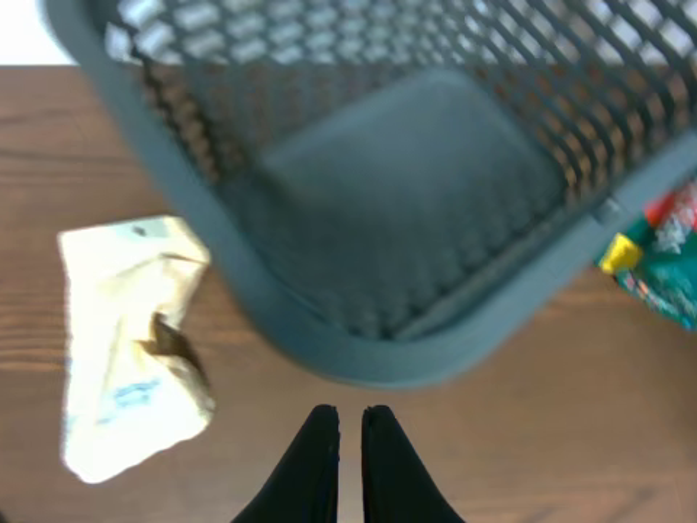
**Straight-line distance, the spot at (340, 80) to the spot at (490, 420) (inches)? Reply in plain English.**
The distance is about 14.7 inches.

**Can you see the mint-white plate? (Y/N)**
N

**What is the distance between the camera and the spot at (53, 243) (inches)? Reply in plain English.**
18.3 inches, roughly.

